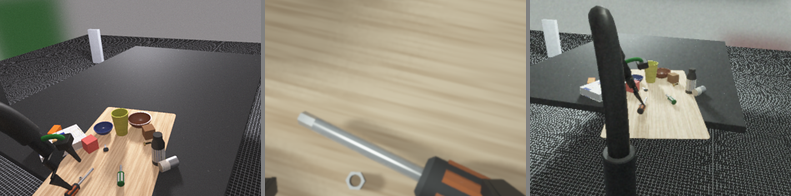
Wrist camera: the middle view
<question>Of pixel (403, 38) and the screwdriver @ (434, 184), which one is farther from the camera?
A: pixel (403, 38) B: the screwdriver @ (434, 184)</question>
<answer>A</answer>
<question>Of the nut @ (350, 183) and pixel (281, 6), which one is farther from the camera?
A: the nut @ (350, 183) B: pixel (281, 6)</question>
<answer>B</answer>
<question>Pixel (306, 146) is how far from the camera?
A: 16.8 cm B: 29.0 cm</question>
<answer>A</answer>
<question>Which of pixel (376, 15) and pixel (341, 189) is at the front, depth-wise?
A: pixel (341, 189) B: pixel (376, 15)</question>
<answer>A</answer>
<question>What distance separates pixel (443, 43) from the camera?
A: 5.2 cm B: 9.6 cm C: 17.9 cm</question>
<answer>C</answer>
